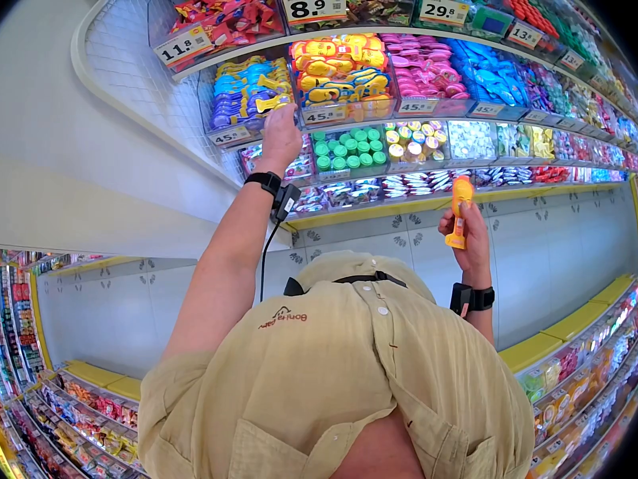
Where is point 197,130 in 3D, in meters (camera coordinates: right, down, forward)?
(-0.259, -0.240, 0.447)

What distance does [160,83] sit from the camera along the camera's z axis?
0.297 m

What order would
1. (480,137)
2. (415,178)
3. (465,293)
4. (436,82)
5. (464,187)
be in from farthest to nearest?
(415,178) > (480,137) > (436,82) > (464,187) > (465,293)

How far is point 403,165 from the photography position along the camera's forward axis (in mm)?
712

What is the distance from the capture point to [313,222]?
4.576 ft

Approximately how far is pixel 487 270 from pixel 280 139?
16.65 inches

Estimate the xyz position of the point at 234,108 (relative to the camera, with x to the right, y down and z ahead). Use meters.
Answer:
(-0.193, -0.311, 0.496)

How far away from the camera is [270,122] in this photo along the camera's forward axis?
1.411 feet

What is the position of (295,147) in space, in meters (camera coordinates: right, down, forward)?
(-0.041, -0.171, 0.433)

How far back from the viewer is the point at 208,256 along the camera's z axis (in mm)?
292

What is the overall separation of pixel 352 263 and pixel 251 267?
0.550ft

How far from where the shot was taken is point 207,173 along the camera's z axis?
18.57 inches

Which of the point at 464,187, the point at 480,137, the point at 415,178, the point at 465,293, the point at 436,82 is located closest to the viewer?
the point at 465,293

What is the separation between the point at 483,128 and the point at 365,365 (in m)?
0.905

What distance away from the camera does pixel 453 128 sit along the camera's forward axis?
68.3 centimetres

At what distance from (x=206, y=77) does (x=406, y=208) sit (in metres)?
1.247

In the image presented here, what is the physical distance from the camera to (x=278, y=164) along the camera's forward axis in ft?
1.328

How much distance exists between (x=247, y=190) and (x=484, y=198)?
1.592 meters

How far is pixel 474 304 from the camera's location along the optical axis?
0.338 metres

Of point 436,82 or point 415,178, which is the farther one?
point 415,178

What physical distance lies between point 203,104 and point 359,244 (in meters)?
1.183

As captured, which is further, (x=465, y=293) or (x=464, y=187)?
(x=464, y=187)
